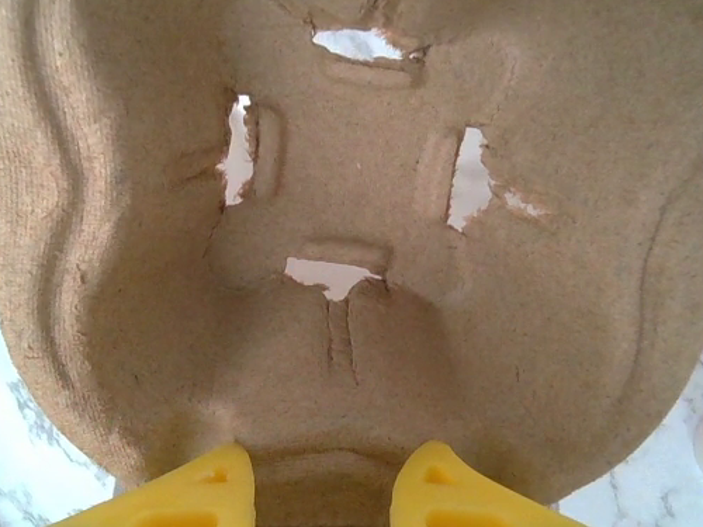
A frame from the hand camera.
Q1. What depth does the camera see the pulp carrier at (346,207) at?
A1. 11.2cm

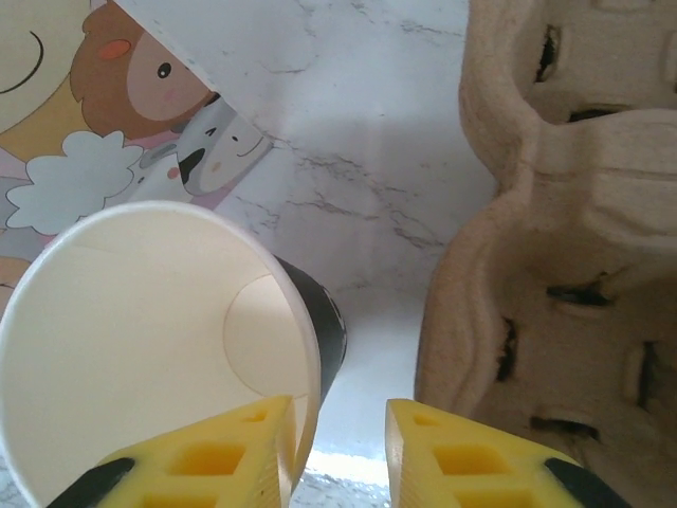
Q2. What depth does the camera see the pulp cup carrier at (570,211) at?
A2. 11.5cm

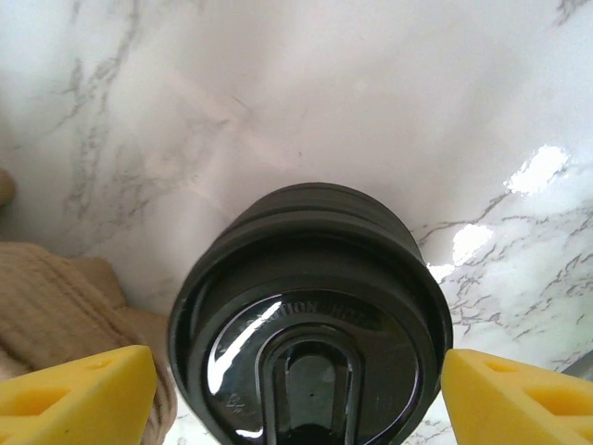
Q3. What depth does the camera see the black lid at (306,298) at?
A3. 9.5cm

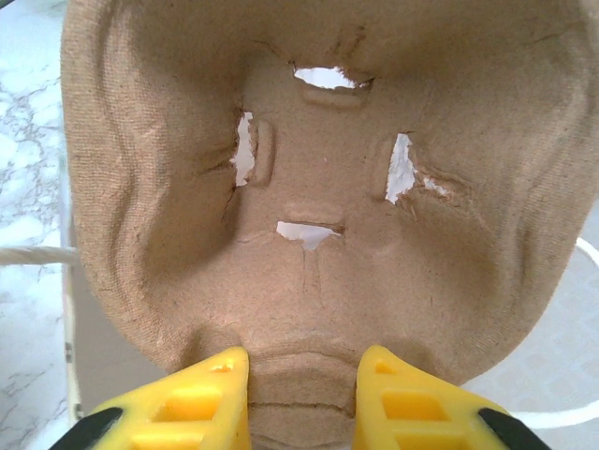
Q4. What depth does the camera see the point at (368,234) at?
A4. 11.6cm

